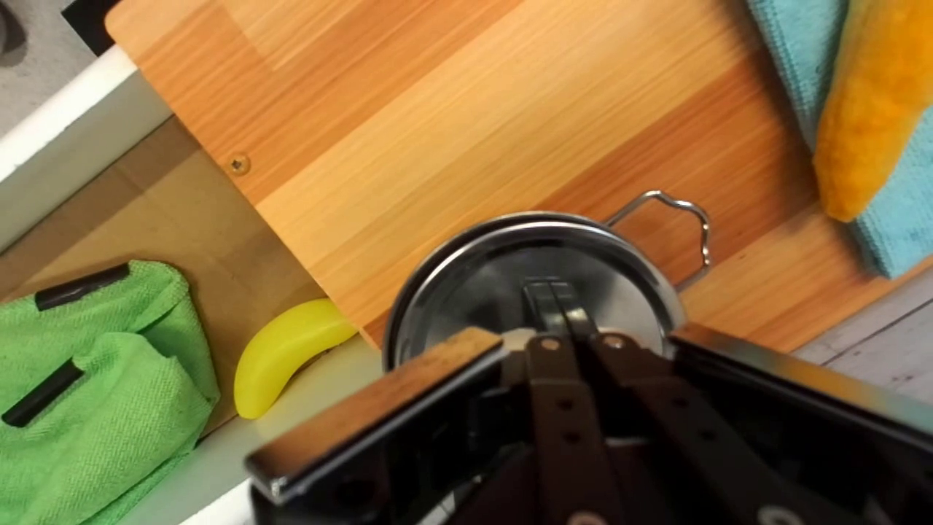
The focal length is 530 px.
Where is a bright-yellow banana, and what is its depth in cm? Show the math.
Pixel: (291, 357)
Edge pixels: (260, 329), (297, 371)
Size in the image = sqrt((297 - 260)**2 + (371 - 329)**2) = 56 px
Real size ~ 3.1 cm
Depth = focal length * real size / size in the image = 530 * 3.1 / 56 = 29.3 cm
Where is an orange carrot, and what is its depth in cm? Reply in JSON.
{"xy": [867, 132], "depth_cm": 15.9}
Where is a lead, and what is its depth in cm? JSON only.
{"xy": [473, 284], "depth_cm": 17.4}
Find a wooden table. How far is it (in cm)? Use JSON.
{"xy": [438, 132], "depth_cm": 18.8}
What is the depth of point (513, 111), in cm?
18.7
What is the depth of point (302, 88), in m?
0.183
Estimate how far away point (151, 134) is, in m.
0.264
